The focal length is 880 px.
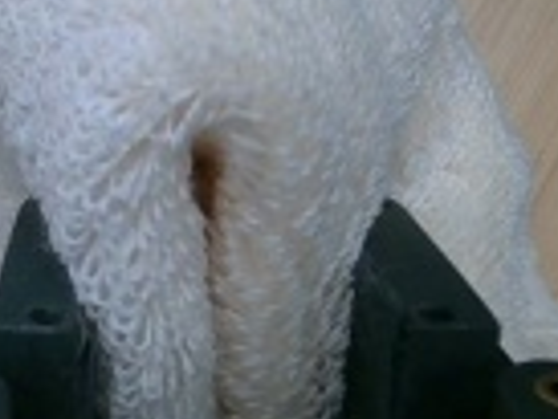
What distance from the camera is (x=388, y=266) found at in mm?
88

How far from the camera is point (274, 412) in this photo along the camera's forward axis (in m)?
0.092

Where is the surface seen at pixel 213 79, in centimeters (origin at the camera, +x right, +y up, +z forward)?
(-0.6, 1.2, 7.9)

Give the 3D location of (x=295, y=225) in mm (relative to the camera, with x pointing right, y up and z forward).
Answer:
(1, -2, 86)

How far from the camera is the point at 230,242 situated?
85 millimetres

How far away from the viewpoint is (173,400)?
84 mm

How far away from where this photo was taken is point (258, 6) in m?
0.081

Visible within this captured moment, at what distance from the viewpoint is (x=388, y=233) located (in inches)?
3.73

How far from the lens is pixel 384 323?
0.083 m

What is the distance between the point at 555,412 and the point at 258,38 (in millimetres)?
39

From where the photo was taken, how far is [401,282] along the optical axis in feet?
0.279

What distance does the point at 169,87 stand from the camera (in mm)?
78

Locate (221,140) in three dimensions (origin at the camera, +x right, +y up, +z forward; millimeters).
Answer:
(-6, 6, 82)
